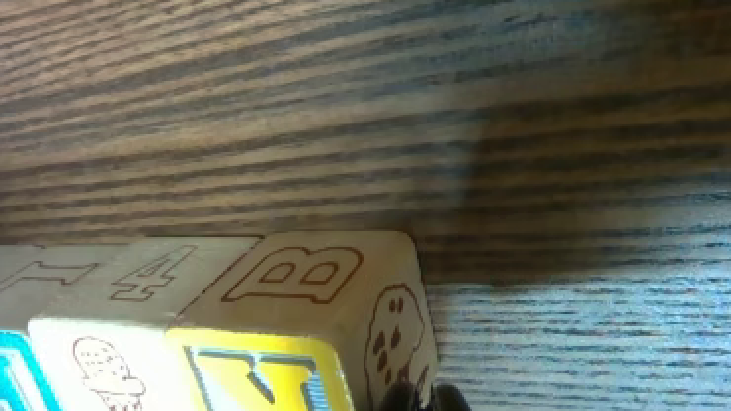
Please verify whether the lens is less than 42 mm from the point at x=714, y=18.
=> no
The point at x=504, y=210 closer than the point at x=6, y=307?
=> yes
Of the point at x=530, y=40 and the point at x=512, y=338, which sits deeper in the scene?
=> point at x=512, y=338
How far into the scene is the point at x=40, y=325, counting from the camera? [millimeters]
=> 109
